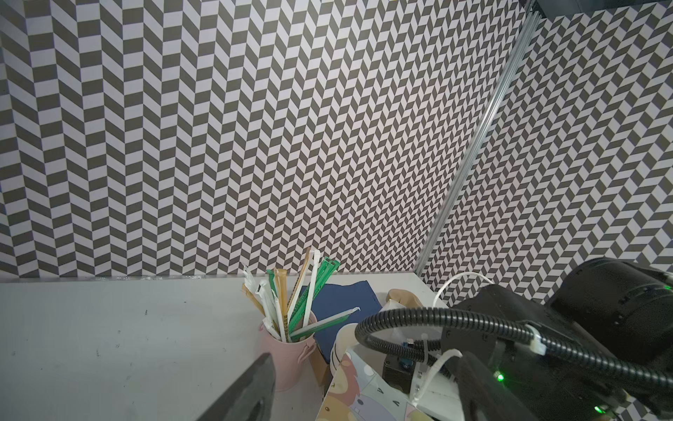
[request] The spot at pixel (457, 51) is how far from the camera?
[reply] roughly 72.1 cm
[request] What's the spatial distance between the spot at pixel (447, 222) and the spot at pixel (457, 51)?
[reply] roughly 58.2 cm
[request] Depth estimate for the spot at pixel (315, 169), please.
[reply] roughly 65.8 cm
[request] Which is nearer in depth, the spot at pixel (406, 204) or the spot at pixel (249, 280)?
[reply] the spot at pixel (249, 280)
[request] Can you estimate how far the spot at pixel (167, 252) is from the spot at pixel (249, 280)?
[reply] roughly 34.7 cm
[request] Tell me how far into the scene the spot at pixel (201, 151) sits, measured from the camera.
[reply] roughly 50.8 cm
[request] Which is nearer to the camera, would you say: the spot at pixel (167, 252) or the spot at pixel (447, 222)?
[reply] the spot at pixel (167, 252)
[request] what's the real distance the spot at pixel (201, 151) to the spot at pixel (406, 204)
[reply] roughly 65.6 cm
